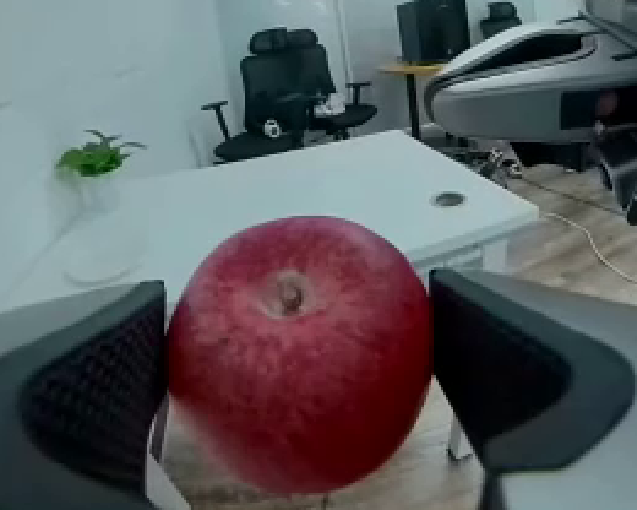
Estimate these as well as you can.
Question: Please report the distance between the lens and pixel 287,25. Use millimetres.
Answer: 2799 millimetres

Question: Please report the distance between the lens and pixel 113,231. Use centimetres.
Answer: 76.2 centimetres

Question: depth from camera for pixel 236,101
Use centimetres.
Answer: 307.5 centimetres

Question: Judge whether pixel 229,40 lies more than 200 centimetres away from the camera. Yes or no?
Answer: Yes

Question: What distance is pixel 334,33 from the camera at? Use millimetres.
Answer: 2909 millimetres

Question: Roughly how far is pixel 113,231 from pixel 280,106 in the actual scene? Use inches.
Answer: 82.8 inches

